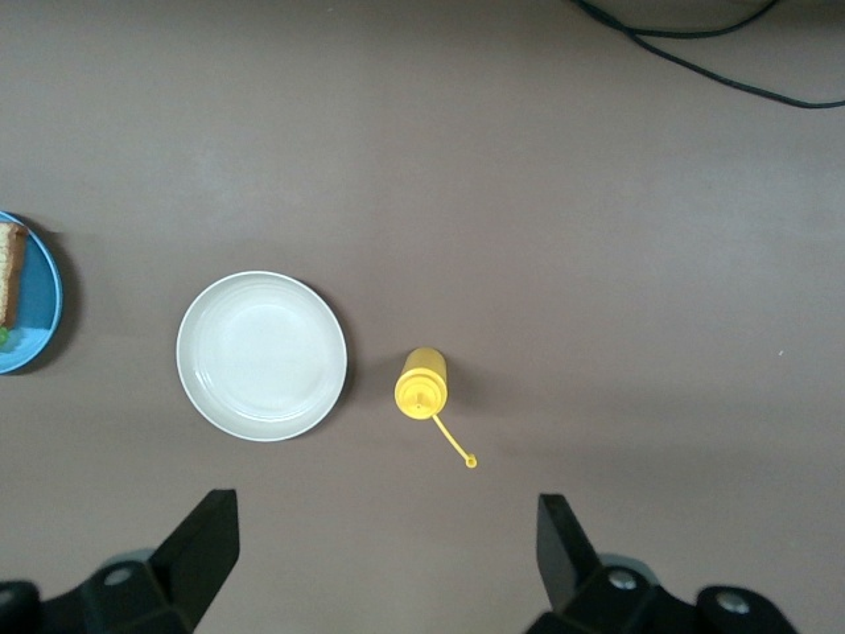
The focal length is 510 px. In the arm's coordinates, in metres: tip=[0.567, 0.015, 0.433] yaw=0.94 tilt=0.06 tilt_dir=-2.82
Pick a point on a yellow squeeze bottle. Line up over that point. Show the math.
Yellow squeeze bottle: pixel (420, 392)
Where the gripper would land: (431, 340)
Error right in the picture ≈ -0.006 m
Error up in the picture ≈ -0.028 m
Picture right, in the arm's axes = (cos(yaw), sin(yaw)) = (cos(0.94), sin(0.94)) = (0.590, 0.808)
Picture up, in the arm's axes = (-sin(yaw), cos(yaw)) = (-0.808, 0.590)
Move = error right · picture right + error up · picture up = -0.006 · (0.590, 0.808) + (-0.028) · (-0.808, 0.590) = (0.019, -0.021) m
Goal = tip + move = (0.567, 0.015) + (0.019, -0.021) = (0.586, -0.006) m
Distance to move = √(0.019² + (-0.021)²) = 0.028 m
Lined up already (within 0.02 m)? 0.028 ≥ 0.02, so no
